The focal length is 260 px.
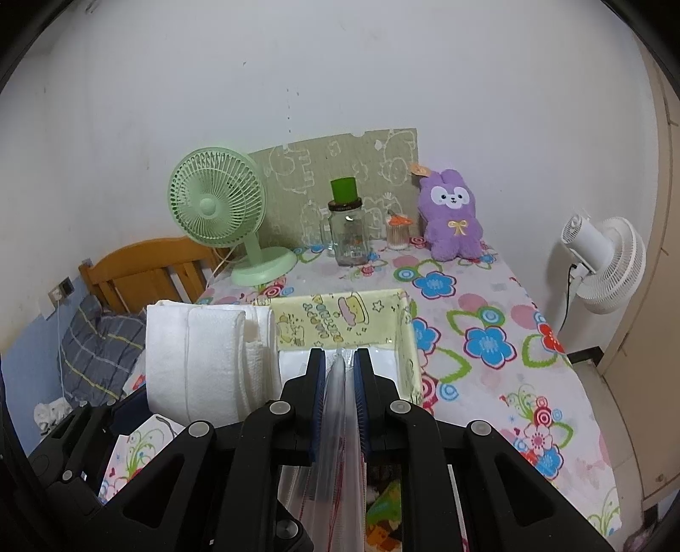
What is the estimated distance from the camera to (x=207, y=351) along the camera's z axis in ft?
0.326

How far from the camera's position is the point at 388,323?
0.321 meters

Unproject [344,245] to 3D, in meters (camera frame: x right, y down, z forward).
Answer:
(0.014, -0.095, 0.545)

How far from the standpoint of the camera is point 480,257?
0.521m

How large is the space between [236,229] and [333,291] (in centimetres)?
22.9

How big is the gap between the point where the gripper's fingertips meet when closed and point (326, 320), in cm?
20.0

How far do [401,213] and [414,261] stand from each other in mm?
161

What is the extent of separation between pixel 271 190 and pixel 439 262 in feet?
1.495

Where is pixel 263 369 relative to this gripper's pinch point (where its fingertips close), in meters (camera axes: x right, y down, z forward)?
(-0.032, -0.004, -0.026)

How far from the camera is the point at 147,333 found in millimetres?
115

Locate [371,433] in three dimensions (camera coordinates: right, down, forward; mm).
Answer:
(10, 42, 69)

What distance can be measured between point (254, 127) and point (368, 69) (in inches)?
12.40

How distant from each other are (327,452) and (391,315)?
0.753ft

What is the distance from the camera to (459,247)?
0.510m

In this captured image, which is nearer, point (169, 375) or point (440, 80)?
point (169, 375)

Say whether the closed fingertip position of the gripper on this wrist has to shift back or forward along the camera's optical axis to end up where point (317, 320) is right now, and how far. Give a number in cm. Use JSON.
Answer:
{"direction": "forward", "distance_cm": 20.0}

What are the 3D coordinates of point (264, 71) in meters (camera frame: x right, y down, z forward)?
(-0.179, -0.538, 0.452)

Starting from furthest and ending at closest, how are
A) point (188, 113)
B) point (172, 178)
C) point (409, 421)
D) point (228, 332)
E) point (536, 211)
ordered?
point (536, 211) → point (188, 113) → point (172, 178) → point (228, 332) → point (409, 421)

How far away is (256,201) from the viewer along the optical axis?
1.513ft

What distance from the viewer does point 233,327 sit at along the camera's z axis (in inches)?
3.85

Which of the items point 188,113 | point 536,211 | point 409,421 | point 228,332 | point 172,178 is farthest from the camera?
point 536,211

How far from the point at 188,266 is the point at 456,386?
32.12 inches

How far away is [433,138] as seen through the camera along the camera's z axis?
520mm

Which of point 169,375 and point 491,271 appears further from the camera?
point 491,271

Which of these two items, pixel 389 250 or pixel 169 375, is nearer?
pixel 169 375

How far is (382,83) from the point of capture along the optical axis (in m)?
0.458

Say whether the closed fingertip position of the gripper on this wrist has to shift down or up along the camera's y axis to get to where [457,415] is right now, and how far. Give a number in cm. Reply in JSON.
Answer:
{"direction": "down", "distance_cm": 10.3}
